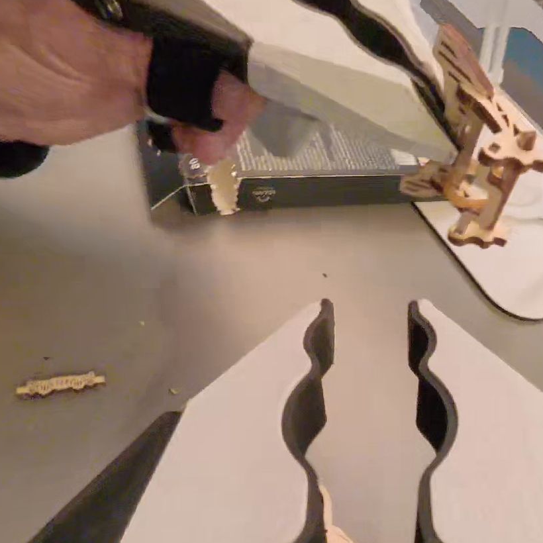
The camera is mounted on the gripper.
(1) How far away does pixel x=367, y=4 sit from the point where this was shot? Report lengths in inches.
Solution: roughly 6.6 in
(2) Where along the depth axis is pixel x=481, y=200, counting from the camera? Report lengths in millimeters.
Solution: roughly 156 mm
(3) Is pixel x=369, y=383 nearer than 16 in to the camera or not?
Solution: yep
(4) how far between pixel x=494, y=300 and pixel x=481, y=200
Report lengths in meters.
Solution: roughly 0.174 m
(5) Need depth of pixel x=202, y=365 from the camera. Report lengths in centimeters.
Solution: roughly 25.9 cm
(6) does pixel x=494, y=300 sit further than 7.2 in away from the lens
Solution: yep
